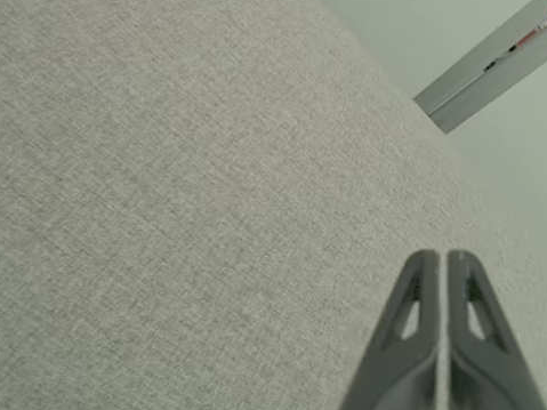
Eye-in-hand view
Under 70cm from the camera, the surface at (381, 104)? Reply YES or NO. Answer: YES
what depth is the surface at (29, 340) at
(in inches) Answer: approximately 7.0in
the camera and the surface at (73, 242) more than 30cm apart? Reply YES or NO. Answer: NO
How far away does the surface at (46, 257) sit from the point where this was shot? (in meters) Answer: approximately 0.194m
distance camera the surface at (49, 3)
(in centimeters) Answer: approximately 25.3cm
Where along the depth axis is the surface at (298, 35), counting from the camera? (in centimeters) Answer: approximately 36.8cm
